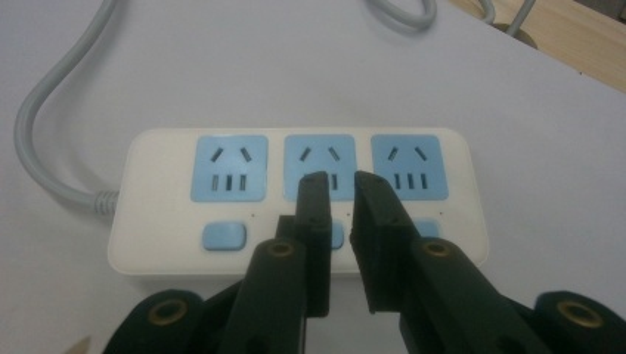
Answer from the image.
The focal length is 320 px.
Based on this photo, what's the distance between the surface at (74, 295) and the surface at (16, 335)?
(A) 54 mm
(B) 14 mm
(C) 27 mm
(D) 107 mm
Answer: C
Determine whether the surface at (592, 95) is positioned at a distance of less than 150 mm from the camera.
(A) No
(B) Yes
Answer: A
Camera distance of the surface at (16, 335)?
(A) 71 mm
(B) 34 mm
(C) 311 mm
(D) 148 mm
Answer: D
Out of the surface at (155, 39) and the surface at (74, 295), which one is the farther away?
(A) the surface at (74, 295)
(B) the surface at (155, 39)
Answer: B
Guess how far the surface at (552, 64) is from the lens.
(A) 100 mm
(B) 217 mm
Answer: B
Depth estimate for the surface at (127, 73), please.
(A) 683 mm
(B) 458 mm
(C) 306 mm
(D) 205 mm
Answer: D
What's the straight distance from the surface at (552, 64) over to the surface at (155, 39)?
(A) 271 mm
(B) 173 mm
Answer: A
